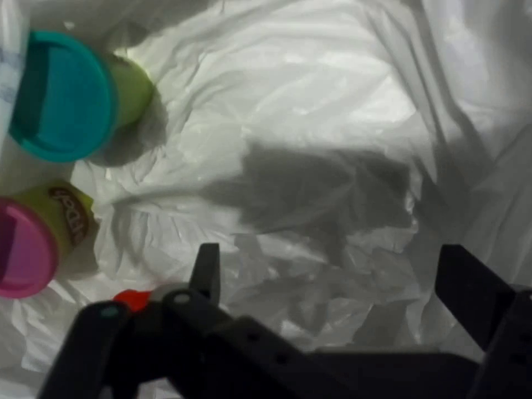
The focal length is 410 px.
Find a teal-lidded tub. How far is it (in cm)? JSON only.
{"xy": [71, 97], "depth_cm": 15.8}
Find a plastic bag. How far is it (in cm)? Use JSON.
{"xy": [284, 99], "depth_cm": 19.0}
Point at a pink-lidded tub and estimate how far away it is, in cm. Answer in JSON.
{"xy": [32, 238], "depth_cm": 18.1}
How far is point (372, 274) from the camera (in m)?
0.20
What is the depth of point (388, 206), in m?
0.20
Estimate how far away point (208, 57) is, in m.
0.19
